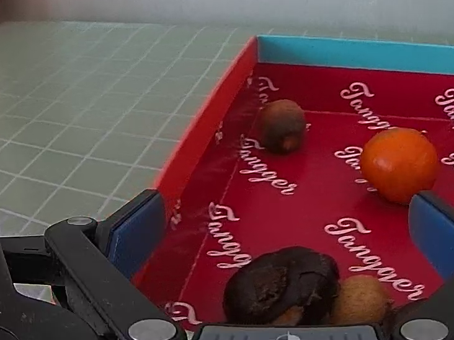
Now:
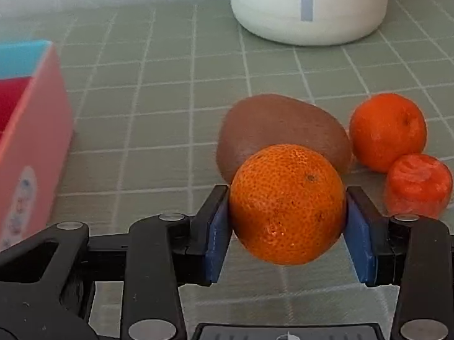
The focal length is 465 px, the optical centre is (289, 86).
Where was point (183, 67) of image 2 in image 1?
out of view
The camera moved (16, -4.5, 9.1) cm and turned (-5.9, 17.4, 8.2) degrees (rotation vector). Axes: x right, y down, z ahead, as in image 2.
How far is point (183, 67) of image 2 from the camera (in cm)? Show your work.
Same point in image 1: out of view, so can't triangulate
Depth ~ 31.7 cm
